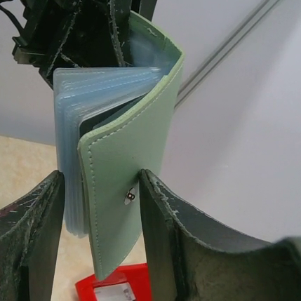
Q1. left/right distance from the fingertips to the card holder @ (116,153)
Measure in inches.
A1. right by 0.3 inches

